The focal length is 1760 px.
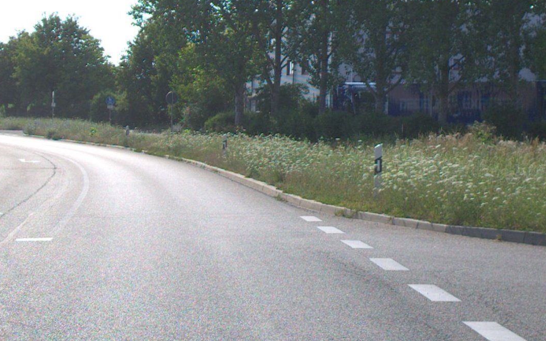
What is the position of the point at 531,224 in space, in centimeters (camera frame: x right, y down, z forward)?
(330, 69, 2272)

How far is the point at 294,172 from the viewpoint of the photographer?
128 ft

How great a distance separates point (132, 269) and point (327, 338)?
591 centimetres

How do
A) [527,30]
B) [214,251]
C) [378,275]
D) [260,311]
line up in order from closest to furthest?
1. [260,311]
2. [378,275]
3. [214,251]
4. [527,30]

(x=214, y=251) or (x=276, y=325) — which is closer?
(x=276, y=325)

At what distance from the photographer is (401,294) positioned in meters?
15.7

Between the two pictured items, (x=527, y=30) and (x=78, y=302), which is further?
(x=527, y=30)

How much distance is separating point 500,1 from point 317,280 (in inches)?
2385

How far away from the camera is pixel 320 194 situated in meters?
32.5

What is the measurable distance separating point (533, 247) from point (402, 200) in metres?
5.66

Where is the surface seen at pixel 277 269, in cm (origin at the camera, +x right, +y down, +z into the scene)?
(4, 101, 1808)

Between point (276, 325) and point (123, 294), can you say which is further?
point (123, 294)

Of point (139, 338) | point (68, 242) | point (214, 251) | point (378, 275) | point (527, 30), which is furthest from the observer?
point (527, 30)

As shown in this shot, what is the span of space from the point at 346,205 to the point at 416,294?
13.8m

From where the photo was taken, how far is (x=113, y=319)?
13.7m

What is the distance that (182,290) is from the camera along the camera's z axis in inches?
626

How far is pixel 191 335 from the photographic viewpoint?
496 inches

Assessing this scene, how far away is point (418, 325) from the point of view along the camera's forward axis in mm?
13212

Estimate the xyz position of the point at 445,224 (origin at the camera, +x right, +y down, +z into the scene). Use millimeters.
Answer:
(2384, 737, 24594)

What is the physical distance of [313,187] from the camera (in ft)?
113

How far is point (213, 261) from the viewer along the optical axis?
19230 millimetres

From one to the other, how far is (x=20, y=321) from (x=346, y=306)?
2.77 metres

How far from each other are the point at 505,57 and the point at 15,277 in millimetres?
64308
